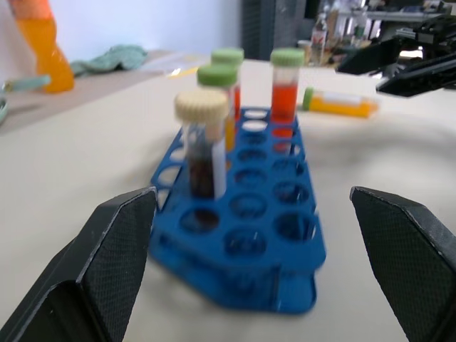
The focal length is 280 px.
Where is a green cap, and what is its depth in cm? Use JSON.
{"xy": [288, 56], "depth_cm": 27.6}
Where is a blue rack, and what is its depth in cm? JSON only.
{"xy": [214, 253], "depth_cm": 16.6}
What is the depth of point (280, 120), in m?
0.317
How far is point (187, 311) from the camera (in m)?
0.179
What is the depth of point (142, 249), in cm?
8.5
